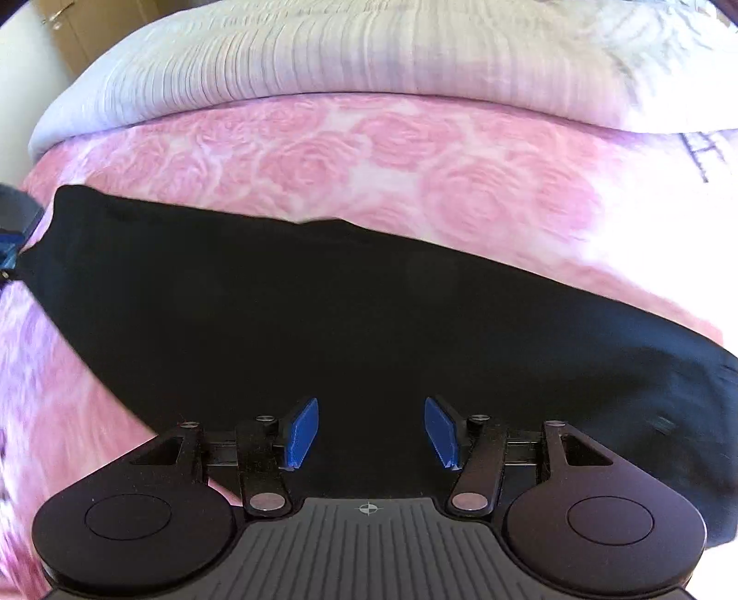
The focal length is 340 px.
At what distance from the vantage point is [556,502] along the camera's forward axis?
5.3 cm

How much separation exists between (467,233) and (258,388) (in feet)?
0.752

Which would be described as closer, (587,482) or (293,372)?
(587,482)

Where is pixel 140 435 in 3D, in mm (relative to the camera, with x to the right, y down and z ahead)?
(-196, 98, 246)

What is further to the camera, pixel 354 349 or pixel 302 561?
pixel 354 349

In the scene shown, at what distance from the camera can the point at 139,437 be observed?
9.66 inches

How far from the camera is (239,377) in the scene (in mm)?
264

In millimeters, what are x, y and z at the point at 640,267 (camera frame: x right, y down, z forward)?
(299, -62, 280)

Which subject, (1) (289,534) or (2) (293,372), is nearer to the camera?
(1) (289,534)

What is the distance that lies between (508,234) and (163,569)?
33.8cm

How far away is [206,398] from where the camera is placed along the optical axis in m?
0.257

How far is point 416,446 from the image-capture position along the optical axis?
0.234 meters

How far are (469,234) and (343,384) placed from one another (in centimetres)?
17.8

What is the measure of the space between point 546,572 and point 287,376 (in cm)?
24.2

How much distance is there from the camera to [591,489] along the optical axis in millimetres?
54

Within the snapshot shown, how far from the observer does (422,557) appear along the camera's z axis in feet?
0.147

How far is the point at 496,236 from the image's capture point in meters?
0.301

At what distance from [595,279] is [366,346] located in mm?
230

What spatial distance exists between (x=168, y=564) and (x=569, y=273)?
0.343 metres

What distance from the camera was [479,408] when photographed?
243 millimetres

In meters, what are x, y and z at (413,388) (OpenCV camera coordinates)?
(0.037, 0.047, 0.253)
